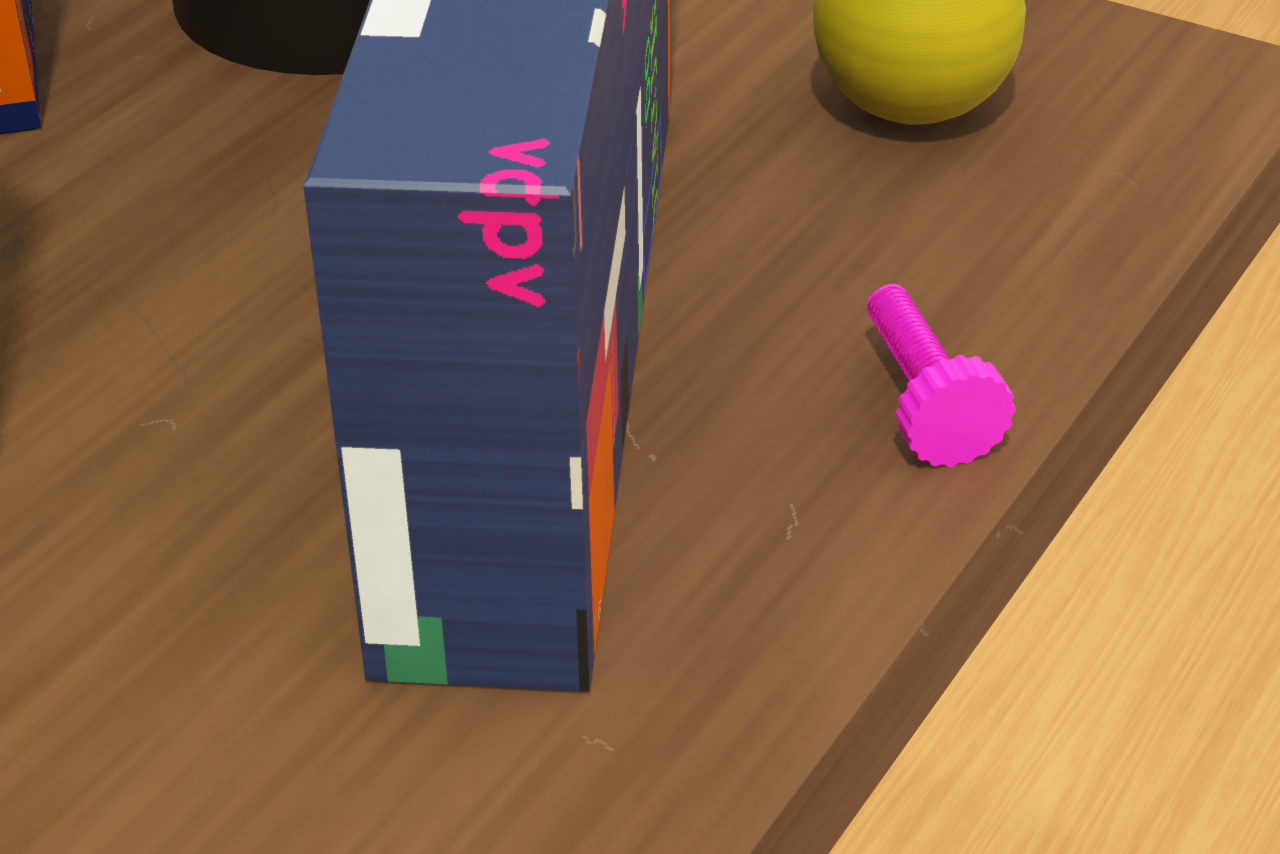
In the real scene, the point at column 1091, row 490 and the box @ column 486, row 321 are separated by one hundred eighteen centimetres, point to point.
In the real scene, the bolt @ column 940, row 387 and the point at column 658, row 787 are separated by nine centimetres, point to point.
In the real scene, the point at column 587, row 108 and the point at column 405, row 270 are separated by three centimetres, point to point.
